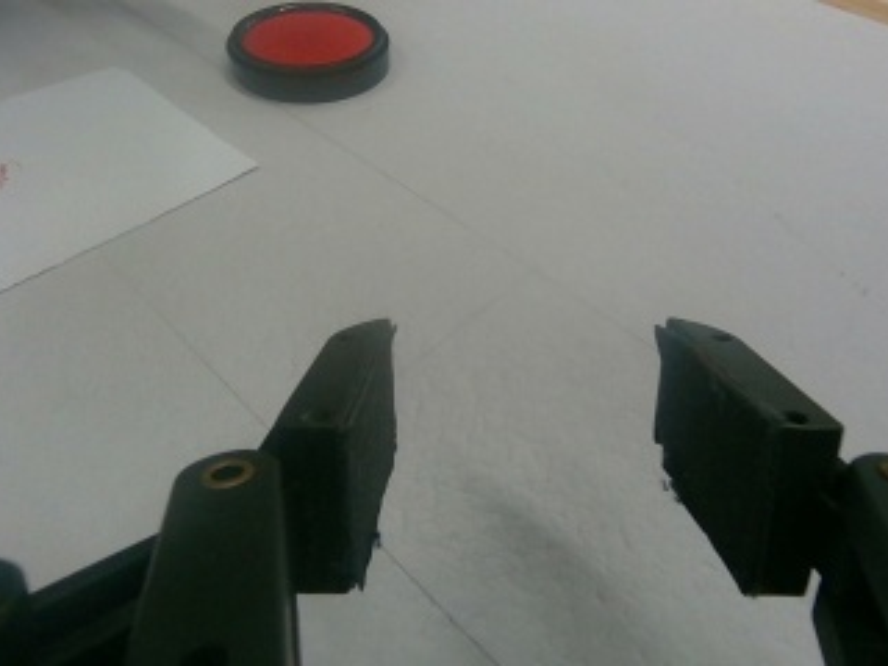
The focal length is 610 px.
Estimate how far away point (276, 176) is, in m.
0.21
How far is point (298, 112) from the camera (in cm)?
24.3
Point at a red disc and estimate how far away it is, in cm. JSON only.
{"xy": [303, 37], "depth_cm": 26.0}
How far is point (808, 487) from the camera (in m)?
0.07
